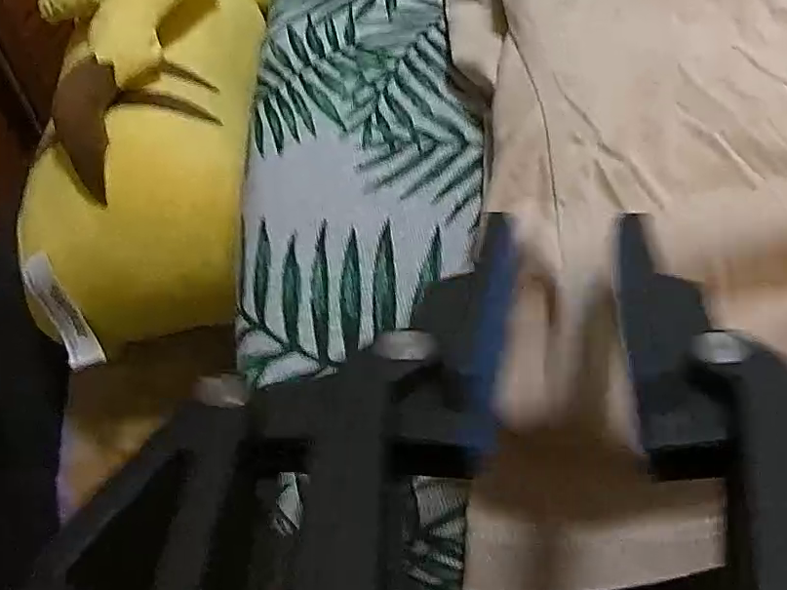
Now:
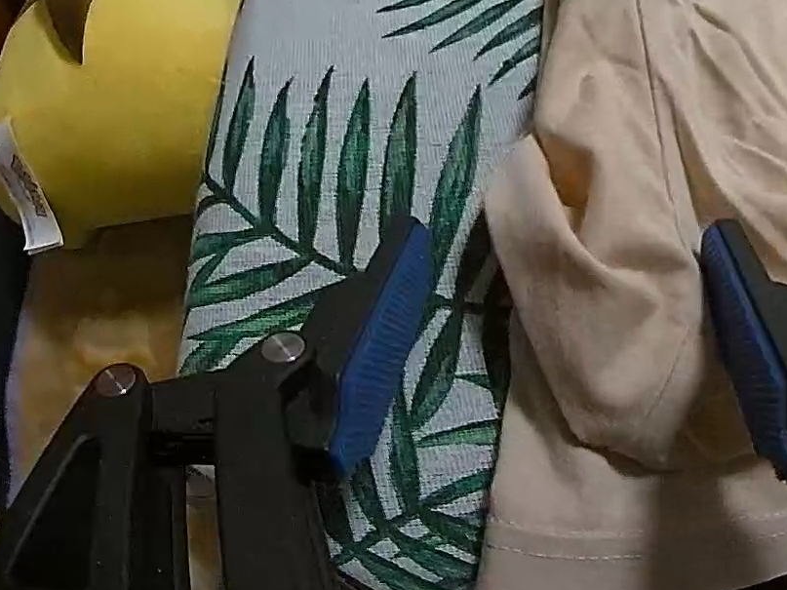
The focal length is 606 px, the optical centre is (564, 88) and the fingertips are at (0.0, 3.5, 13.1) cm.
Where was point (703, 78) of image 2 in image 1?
[604, 203]
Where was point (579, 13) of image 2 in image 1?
[506, 164]
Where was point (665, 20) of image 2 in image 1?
[571, 160]
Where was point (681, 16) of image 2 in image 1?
[585, 152]
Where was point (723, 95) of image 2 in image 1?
[620, 215]
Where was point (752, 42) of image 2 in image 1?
[644, 167]
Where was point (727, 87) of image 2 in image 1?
[623, 209]
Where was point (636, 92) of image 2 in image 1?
[550, 222]
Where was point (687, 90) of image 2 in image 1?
[589, 216]
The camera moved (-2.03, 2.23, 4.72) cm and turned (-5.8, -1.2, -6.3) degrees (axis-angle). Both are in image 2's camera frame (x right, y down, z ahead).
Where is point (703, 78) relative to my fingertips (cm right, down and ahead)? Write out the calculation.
Match in image 1: (604, 203)
Lens distortion: small
With the camera's turn undone = (604, 203) rotated by (5.8, 1.2, 6.3) degrees = (607, 145)
Parallax in x = 607 - 703 = -96 px
Pixels from centre = 607 - 564 = 43 px
Depth = (focal length * move right - pixels from centre * move ahead) / parallax = (606 * (-2.03) - 43 * 4.72) / (-96) = (-1230.18 - 202.96) / (-96) = -1433.14 / (-96) = 14.9 cm
Right of the camera = (x - centre x) * depth / focal length = (703 - 564) * 14.9 / 606 = 3.4 cm
Down from the camera = (y - centre y) * depth / focal length = (78 - 88) * 14.9 / 606 = -0.2 cm
Offset = (right, down, depth) - fingertips = (3.4, -0.2, 14.9) - (0.0, 3.5, 13.1) = (3.4, -3.7, 1.8) cm
Is that point where the fingertips would close? no
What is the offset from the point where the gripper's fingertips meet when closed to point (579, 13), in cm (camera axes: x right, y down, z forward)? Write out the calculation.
Match in image 1: (506, 164)
Lens distortion: small
With the camera's turn undone = (506, 164) rotated by (5.8, 1.2, 6.3) degrees = (515, 96)
Parallax in y = 96 - 13 = 83 px
Pixels from centre = 96 - 88 = 8 px
Depth = (focal length * move down - pixels from centre * move ahead) / parallax = (606 * 2.23 - 8 * 4.72) / 83 = (1351.38 - 37.76) / 83 = 1313.62 / 83 = 15.8 cm
Right of the camera = (x - centre x) * depth / focal length = (579 - 564) * 15.8 / 606 = 0.4 cm
Down from the camera = (y - centre y) * depth / focal length = (13 - 88) * 15.8 / 606 = -2.0 cm
Offset = (right, down, depth) - fingertips = (0.4, -2.0, 15.8) - (0.0, 3.5, 13.1) = (0.4, -5.5, 2.7) cm
Is that point where the fingertips would close? no
